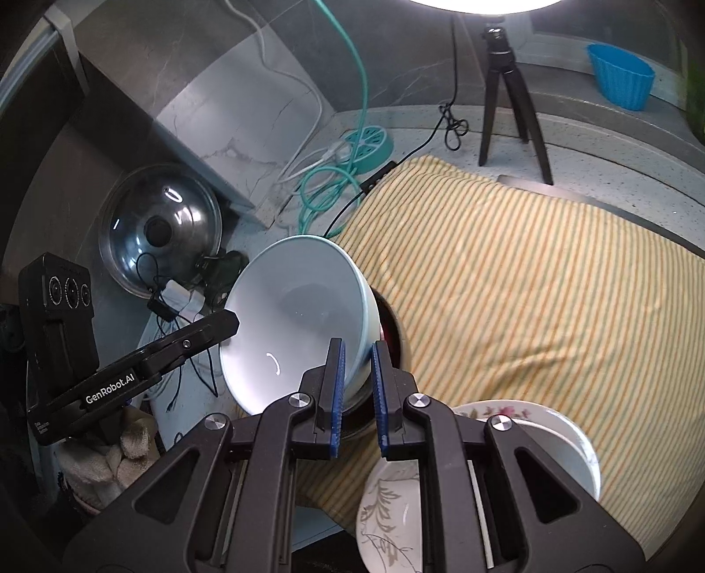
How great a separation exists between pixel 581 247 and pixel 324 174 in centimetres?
45.1

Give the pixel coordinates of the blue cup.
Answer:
[621,75]

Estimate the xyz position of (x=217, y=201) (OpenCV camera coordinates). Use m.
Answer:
(-0.304, -0.181, 0.531)

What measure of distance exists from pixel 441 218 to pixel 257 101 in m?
0.399

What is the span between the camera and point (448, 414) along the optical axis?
7.3 cm

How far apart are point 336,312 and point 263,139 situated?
17.15 inches

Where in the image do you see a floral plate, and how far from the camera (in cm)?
[388,511], 15.8 cm

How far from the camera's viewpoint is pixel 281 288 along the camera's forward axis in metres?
0.177

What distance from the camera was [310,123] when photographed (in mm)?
497

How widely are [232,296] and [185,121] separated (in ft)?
1.229

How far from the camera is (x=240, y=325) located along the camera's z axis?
17.1 centimetres

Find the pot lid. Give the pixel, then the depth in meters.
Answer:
(161, 232), 0.448 meters

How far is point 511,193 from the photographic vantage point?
0.859 feet

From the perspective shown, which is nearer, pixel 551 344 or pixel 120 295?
pixel 551 344

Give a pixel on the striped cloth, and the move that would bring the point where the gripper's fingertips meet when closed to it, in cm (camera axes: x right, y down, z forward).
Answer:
(529, 287), offset (15.8, -3.3, 8.2)

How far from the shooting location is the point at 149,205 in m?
0.439

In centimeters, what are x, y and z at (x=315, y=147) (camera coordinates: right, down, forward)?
(-8.1, -28.3, 52.1)

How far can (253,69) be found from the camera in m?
0.364

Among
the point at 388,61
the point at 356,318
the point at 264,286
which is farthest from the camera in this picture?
the point at 388,61

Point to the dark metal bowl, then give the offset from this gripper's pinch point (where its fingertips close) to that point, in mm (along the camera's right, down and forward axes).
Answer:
[390, 326], offset (25, -5, 68)

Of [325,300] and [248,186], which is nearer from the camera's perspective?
[325,300]

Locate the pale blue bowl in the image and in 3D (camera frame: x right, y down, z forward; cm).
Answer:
[300,322], at (-3.5, 2.6, 17.5)

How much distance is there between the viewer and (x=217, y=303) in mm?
473
